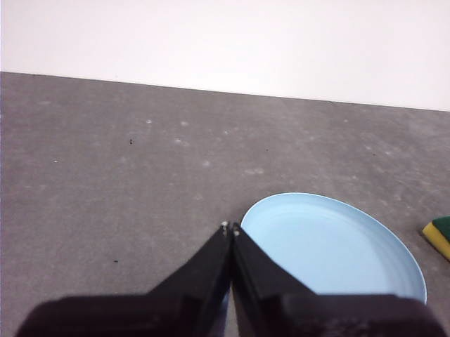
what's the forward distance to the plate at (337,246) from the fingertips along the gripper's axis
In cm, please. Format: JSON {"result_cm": 22.1}
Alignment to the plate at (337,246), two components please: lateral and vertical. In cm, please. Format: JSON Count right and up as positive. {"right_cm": 12.7, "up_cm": -15.1}
